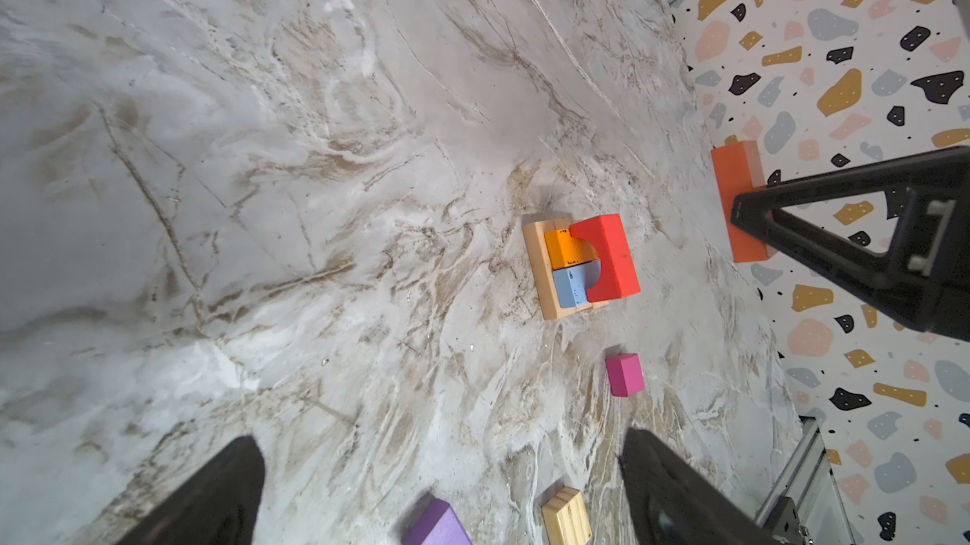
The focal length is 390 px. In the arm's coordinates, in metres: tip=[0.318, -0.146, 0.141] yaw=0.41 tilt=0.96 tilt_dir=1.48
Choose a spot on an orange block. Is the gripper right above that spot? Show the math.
Orange block: at (562, 249)
Where the gripper would land: (290, 422)
Offset right in the image ≈ 0.188 m
Offset up in the image ≈ 0.110 m
Image right, in the arm's axes = (cos(yaw), sin(yaw)) = (cos(0.41), sin(0.41)) = (0.917, 0.399)
Image up, in the arm's axes = (-sin(yaw), cos(yaw)) = (-0.399, 0.917)
Move = offset right * image right + offset up * image up = 0.188 * (0.917, 0.399) + 0.110 * (-0.399, 0.917) = (0.129, 0.176) m
Target = tip + move = (0.318, -0.146) + (0.129, 0.176) = (0.447, 0.030) m
Distance to move = sqrt(0.129^2 + 0.176^2) = 0.218 m
Lined up (within 0.02 m)? 0.218 >= 0.02, so no
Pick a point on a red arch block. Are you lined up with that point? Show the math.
Red arch block: at (611, 255)
Where the gripper would land: (290, 422)
Offset right in the image ≈ 0.202 m
Offset up in the image ≈ 0.100 m
Image right, in the arm's axes = (cos(yaw), sin(yaw)) = (cos(0.41), sin(0.41)) = (0.917, 0.399)
Image up, in the arm's axes = (-sin(yaw), cos(yaw)) = (-0.399, 0.917)
Move = offset right * image right + offset up * image up = 0.202 * (0.917, 0.399) + 0.100 * (-0.399, 0.917) = (0.145, 0.172) m
Target = tip + move = (0.318, -0.146) + (0.145, 0.172) = (0.463, 0.026) m
Distance to move = sqrt(0.145^2 + 0.172^2) = 0.225 m
Lined up (within 0.02 m)? 0.225 >= 0.02, so no
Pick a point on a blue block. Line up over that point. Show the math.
Blue block: at (570, 289)
Where the gripper would land: (290, 422)
Offset right in the image ≈ 0.194 m
Offset up in the image ≈ 0.080 m
Image right, in the arm's axes = (cos(yaw), sin(yaw)) = (cos(0.41), sin(0.41)) = (0.917, 0.399)
Image up, in the arm's axes = (-sin(yaw), cos(yaw)) = (-0.399, 0.917)
Move = offset right * image right + offset up * image up = 0.194 * (0.917, 0.399) + 0.080 * (-0.399, 0.917) = (0.146, 0.151) m
Target = tip + move = (0.318, -0.146) + (0.146, 0.151) = (0.464, 0.005) m
Distance to move = sqrt(0.146^2 + 0.151^2) = 0.210 m
Lined up before the move (within 0.02 m)? 0.210 >= 0.02, so no
